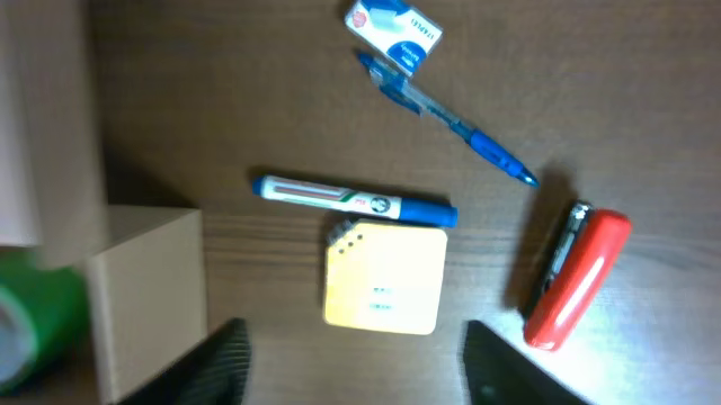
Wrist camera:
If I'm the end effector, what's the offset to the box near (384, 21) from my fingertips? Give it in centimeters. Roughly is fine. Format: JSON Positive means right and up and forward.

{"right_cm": 2, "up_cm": 8, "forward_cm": 17}

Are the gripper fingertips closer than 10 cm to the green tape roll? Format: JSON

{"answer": false}

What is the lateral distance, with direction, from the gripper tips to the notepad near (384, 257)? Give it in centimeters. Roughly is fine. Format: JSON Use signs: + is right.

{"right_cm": 2}

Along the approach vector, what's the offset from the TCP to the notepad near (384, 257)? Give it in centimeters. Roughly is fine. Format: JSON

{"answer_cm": 14}

